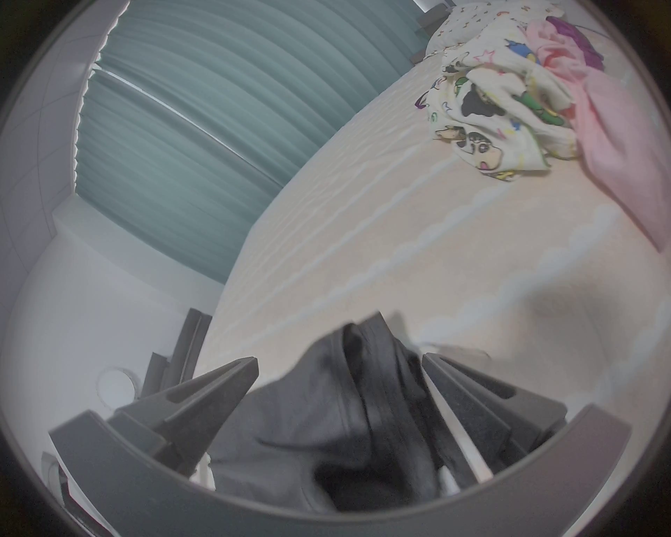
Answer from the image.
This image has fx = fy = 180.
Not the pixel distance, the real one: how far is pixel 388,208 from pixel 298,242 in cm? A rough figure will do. 21 centimeters
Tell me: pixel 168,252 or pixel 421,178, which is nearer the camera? pixel 421,178
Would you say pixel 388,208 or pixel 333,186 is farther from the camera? pixel 333,186
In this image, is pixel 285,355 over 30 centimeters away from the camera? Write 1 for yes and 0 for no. 0
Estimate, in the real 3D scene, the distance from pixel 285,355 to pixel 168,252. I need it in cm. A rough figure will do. 247 centimeters
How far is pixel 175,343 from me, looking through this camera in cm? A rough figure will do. 152 centimeters
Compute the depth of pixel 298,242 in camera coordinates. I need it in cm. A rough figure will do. 36 centimeters
